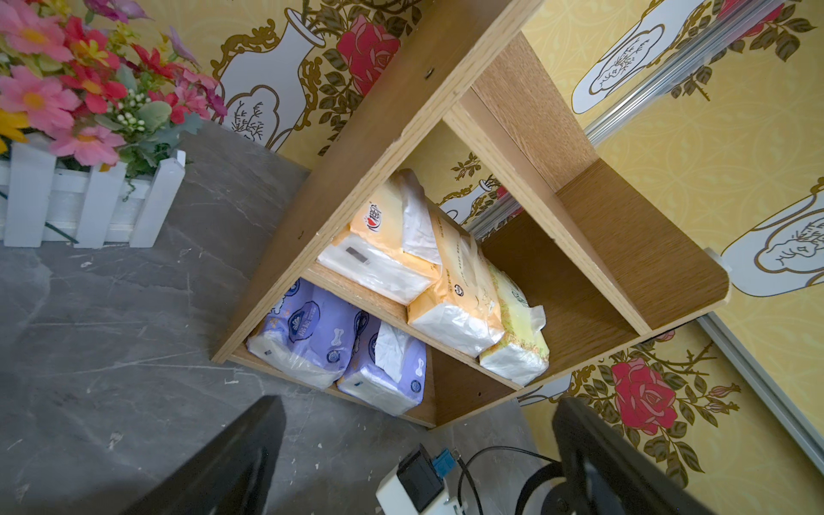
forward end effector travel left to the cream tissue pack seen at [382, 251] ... 5 inches.
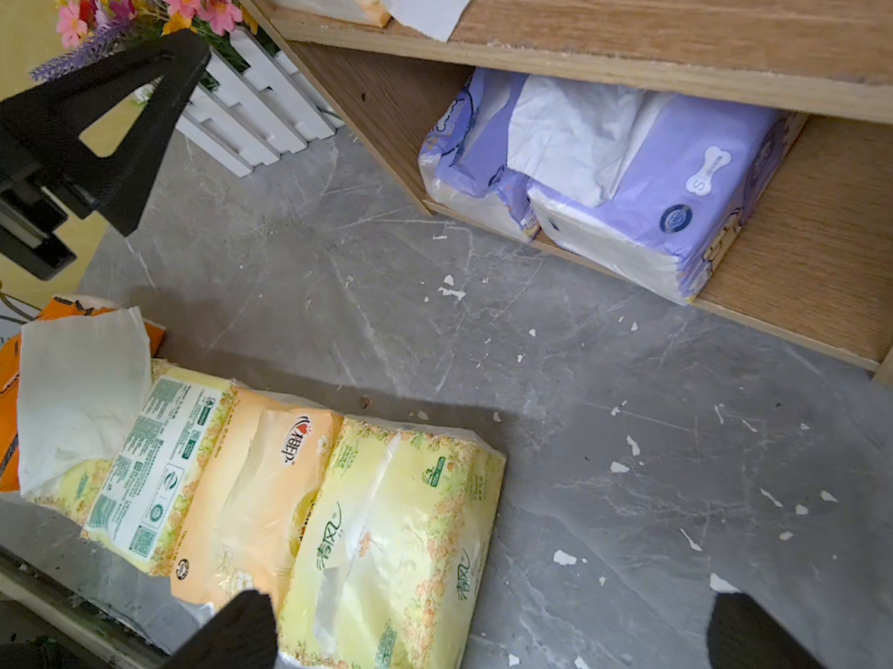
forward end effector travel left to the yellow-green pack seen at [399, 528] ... 5 inches.
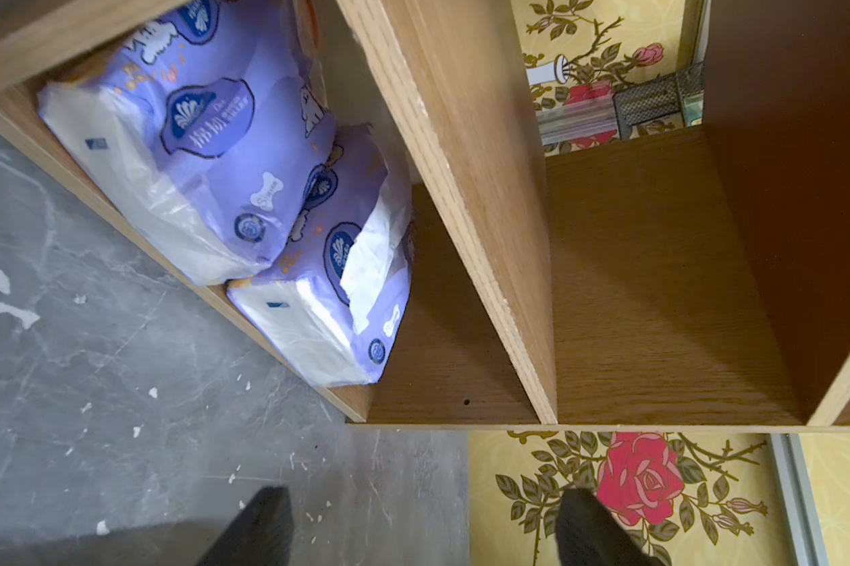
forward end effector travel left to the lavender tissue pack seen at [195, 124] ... 5 inches.
